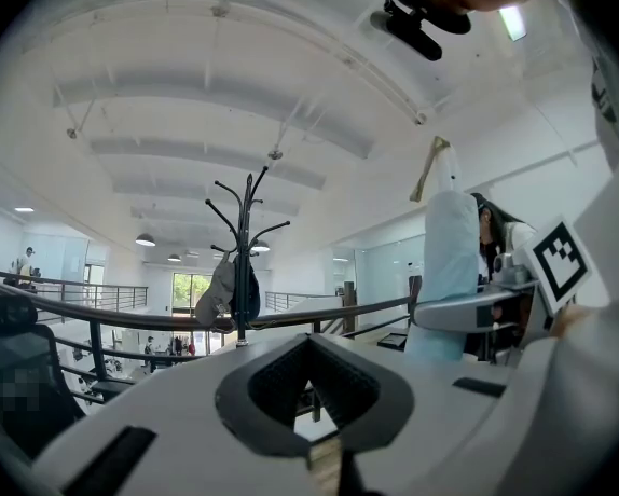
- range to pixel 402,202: 2188 mm.
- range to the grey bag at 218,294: 551 mm.
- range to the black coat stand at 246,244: 674 mm.
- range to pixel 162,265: 4753 mm.
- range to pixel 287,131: 2399 mm.
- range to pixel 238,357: 68 mm.
